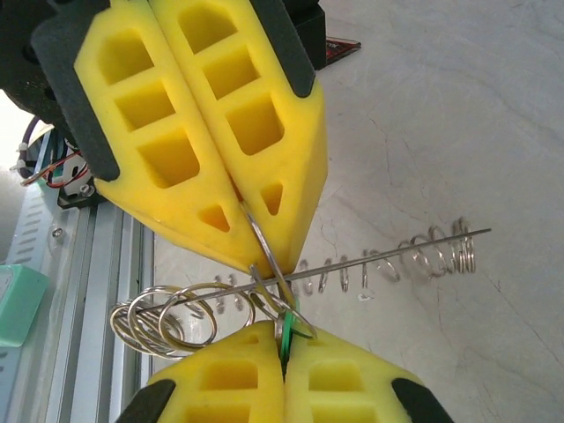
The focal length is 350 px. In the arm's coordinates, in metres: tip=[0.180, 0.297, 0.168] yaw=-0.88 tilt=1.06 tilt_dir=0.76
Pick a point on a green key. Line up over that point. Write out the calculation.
Green key: pixel (288, 329)
Going straight down, the gripper lands at: (316, 403)
Gap right in the picture ≈ 0.003 m
Gap up in the picture ≈ 0.000 m
Picture right, in the arm's axes = (cos(yaw), sin(yaw)) = (cos(-0.88), sin(-0.88)) = (0.637, -0.771)
Picture up, in the arm's axes = (-sin(yaw), cos(yaw)) = (0.771, 0.637)
Move = gap right × picture right + gap up × picture up = 0.003 × (0.637, -0.771) + 0.000 × (0.771, 0.637) = (0.002, -0.002) m
Target = tip + move = (0.180, 0.297) + (0.002, -0.002) = (0.182, 0.295) m
Length of the move = √(0.002² + (-0.002)²) = 0.003 m
Lined up before the move (within 0.02 m)? 0.003 < 0.02, so yes
